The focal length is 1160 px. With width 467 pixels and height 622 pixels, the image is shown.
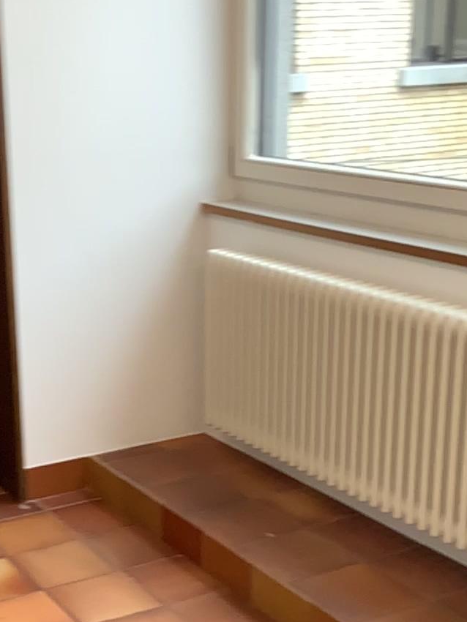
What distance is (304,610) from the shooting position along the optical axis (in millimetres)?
2898

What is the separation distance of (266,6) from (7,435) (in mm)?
1646

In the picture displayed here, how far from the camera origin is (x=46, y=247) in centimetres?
367

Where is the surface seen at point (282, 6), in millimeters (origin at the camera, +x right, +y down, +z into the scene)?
(158, -1009, 3978)

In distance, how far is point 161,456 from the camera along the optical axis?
3904 mm

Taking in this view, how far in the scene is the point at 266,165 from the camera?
382 centimetres

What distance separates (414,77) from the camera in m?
4.50

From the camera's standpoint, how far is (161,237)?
3.92m

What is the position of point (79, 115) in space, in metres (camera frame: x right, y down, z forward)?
(-0.48, -0.61, 3.65)

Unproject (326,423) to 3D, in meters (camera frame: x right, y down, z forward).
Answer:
(0.27, 0.32, 3.35)

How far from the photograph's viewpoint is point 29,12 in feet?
11.4

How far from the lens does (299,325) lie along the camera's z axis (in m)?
3.41

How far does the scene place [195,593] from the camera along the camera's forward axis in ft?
10.5
